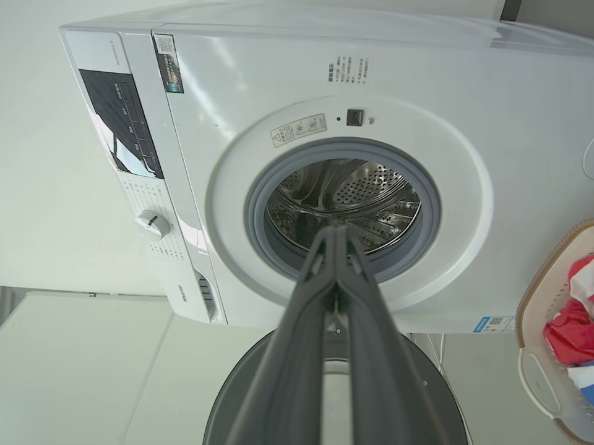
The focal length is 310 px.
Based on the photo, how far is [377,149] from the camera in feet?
1.436

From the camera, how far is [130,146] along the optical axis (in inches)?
18.74

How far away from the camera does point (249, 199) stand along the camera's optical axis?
520 mm

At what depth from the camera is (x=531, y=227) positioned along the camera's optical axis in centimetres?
47.7

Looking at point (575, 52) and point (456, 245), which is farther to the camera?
point (456, 245)

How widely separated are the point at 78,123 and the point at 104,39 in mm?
892

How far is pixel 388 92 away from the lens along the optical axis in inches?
14.46

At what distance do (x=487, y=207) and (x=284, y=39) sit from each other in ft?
1.282

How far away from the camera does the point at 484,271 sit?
1.816 feet

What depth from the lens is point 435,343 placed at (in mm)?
1278

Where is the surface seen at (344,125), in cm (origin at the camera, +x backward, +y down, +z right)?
(-42.2, -13.8, 6.7)

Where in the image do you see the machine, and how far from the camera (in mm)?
[494,123], 378 mm

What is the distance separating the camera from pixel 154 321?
1566 millimetres

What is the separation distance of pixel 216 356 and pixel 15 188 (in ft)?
3.500

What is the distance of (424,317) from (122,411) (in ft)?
3.893

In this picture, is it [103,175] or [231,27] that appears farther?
[103,175]

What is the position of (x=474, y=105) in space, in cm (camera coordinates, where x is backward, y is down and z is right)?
(-36.6, -15.1, 22.7)

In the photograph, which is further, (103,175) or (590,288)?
(103,175)
